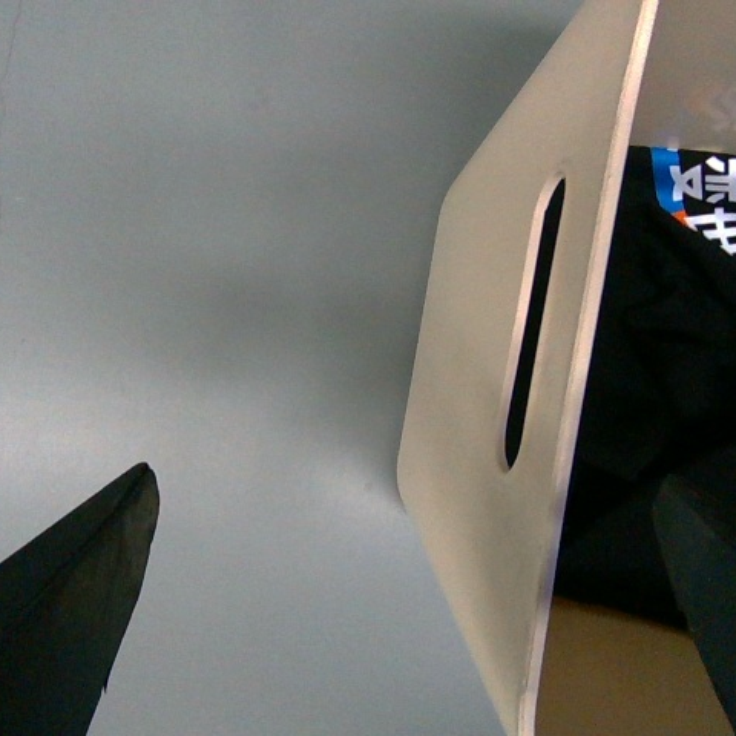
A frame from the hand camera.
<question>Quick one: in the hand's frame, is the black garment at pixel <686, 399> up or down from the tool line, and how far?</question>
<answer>9.8 cm down.</answer>
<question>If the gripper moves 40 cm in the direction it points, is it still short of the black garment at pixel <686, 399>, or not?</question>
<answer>No.</answer>
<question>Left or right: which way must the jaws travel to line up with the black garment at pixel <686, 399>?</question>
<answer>right</answer>
